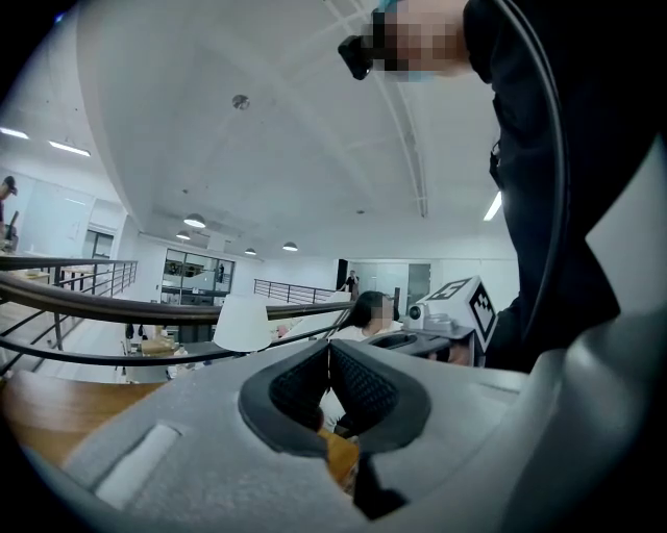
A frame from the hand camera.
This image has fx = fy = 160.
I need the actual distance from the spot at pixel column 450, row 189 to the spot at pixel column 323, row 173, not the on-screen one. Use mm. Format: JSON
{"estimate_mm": 2963}
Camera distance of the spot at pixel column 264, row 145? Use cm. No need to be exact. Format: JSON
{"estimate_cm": 246}
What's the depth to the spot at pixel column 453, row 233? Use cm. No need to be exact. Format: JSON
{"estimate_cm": 396}
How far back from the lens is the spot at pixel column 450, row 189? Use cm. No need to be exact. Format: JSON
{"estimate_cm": 292}
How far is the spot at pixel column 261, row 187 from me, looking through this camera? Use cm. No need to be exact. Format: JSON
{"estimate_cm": 386}
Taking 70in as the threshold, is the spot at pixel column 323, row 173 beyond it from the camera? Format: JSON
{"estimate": true}
